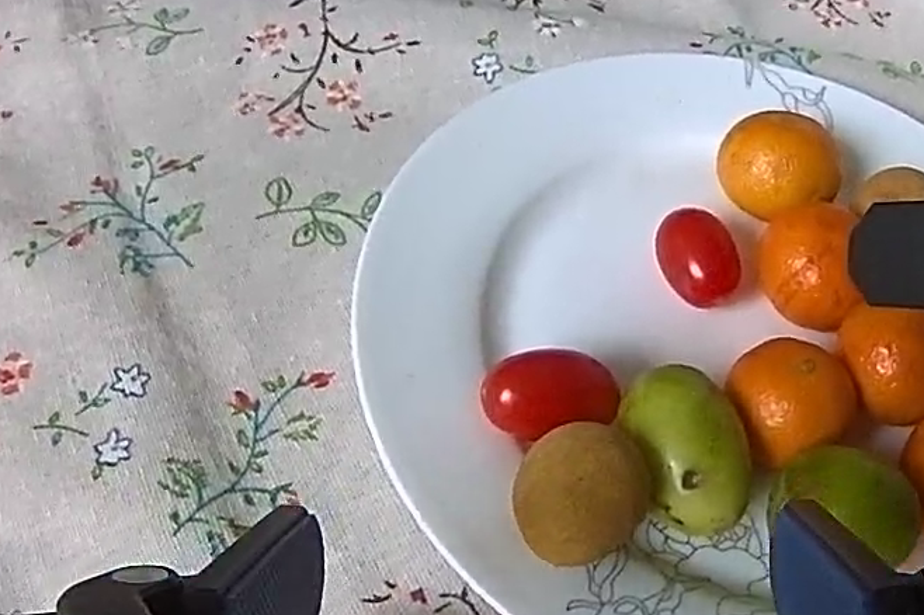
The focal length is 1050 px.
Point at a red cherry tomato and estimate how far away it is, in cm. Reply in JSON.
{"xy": [545, 389], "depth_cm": 22.1}
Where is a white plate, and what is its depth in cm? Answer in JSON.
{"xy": [521, 218], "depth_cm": 27.2}
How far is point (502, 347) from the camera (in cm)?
24.6
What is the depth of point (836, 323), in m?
0.253
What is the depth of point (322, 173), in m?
0.280
